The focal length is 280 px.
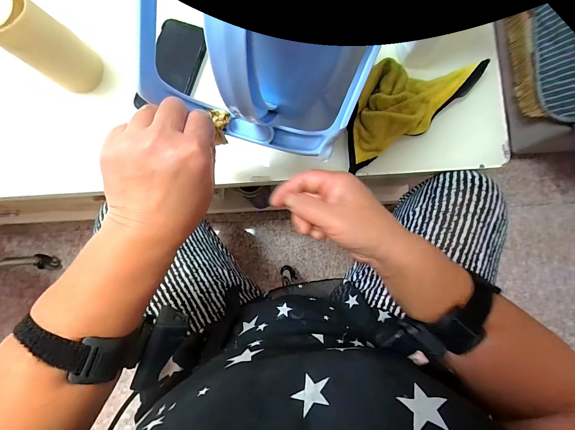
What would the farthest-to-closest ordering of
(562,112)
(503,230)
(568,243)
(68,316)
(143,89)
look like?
(568,243)
(562,112)
(503,230)
(143,89)
(68,316)

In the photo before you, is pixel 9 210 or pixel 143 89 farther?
pixel 9 210

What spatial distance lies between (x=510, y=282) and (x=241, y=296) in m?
0.76

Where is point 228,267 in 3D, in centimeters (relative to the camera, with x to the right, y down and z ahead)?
(-9.8, 8.7, 47.1)

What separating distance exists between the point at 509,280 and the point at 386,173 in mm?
644

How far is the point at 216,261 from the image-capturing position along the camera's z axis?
0.46 meters

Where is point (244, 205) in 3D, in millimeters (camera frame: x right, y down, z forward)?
(-107, -23, 702)

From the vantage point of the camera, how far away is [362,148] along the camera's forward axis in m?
0.39

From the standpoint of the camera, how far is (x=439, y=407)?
0.658ft

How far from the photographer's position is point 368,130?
1.236 feet

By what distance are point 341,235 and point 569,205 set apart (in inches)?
36.64

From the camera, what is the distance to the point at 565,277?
2.570 ft

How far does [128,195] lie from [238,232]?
61.9 cm

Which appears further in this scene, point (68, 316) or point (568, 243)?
point (568, 243)

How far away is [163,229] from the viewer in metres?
0.22

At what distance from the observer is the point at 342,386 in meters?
0.22

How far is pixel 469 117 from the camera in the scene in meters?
0.42

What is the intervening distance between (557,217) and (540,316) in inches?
11.36

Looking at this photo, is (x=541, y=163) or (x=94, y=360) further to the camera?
(x=541, y=163)

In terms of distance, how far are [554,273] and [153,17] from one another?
105.9 centimetres

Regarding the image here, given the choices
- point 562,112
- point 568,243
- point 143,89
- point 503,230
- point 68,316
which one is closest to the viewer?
point 68,316

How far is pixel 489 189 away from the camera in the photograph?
0.37 meters

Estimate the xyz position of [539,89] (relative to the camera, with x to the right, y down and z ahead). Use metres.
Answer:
(0.568, -0.282, 0.638)
